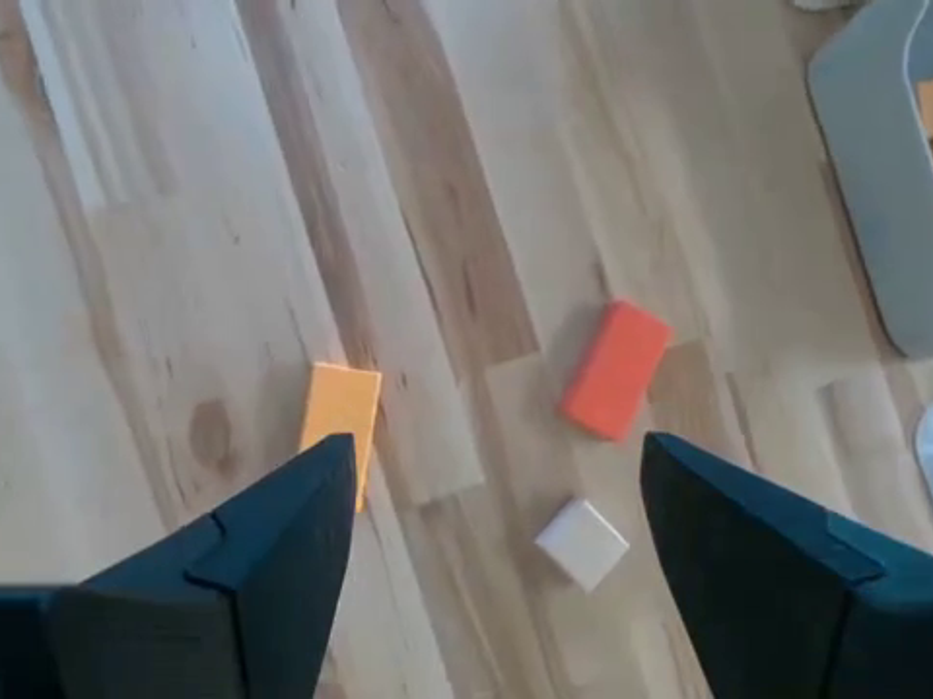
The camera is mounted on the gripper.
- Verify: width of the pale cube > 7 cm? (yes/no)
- no
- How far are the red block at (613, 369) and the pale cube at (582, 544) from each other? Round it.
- approximately 8 cm
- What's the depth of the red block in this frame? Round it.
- approximately 29 cm
